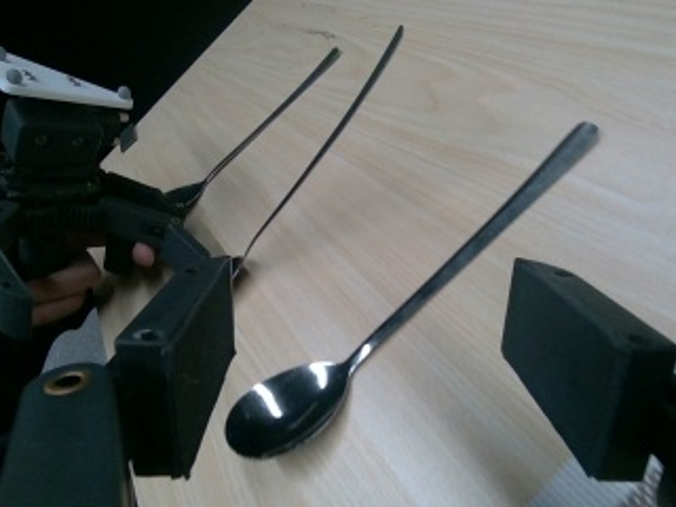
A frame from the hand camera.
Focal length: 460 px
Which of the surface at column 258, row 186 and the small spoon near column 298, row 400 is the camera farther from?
surface at column 258, row 186

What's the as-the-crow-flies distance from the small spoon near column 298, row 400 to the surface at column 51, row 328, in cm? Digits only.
21.3

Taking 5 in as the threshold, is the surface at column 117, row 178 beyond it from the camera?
yes

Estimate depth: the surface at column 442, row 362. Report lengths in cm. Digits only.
16.4

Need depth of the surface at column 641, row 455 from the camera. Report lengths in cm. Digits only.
6.9

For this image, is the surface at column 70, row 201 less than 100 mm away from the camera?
no

